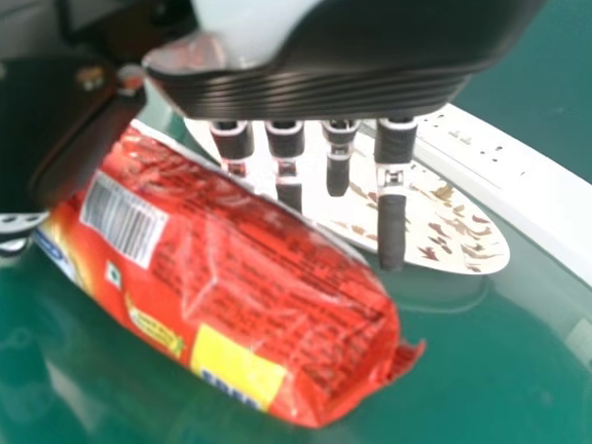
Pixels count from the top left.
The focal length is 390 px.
Please report the distance between the lens and the spot at (98, 412).
Options: 6.5 inches | 3.5 inches | 1.9 inches | 11.9 inches
=> 3.5 inches
Could you estimate how far the spot at (558, 39) is from the camera?
Options: 17.6 inches | 35.0 inches | 8.9 inches | 69.6 inches
=> 17.6 inches
Which of the spot at (72, 376) and the spot at (579, 41) is at the front, depth-wise?
Options: the spot at (579, 41) | the spot at (72, 376)
=> the spot at (72, 376)
I want to know how far the spot at (490, 236) is from the camera.
Options: 12.3 inches | 38.1 inches | 66.9 inches | 21.7 inches
=> 12.3 inches
Let me know how far beyond the spot at (269, 427) the spot at (504, 75) sits along the viewing direction.
Options: 26.0 inches | 16.2 inches
=> 16.2 inches
